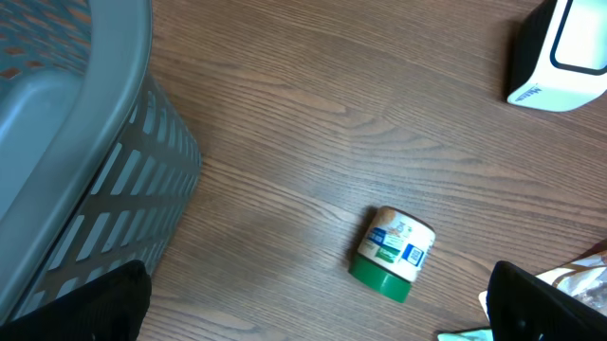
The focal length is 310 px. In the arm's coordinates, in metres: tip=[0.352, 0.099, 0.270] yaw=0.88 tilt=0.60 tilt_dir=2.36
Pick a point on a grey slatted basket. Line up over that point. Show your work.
Grey slatted basket: at (60, 189)
Spot straight below the gripper: (288, 231)
Gap right in the image ≈ -0.075 m
Gap up in the image ≈ 0.026 m
Image right, in the arm's axes = (cos(yaw), sin(yaw)) = (cos(0.88), sin(0.88)) = (0.637, 0.771)
Image up, in the arm's axes = (-sin(yaw), cos(yaw)) = (-0.771, 0.637)
Move = gap right × image right + gap up × image up = -0.075 × (0.637, 0.771) + 0.026 × (-0.771, 0.637) = (-0.068, -0.041) m
Goal = tip + move = (0.352, 0.099) + (-0.068, -0.041) = (0.284, 0.058) m
Length of the move = √((-0.068)² + (-0.041)²) = 0.079 m
Lined up to begin with (within 0.02 m)? 0.079 ≥ 0.02, so no
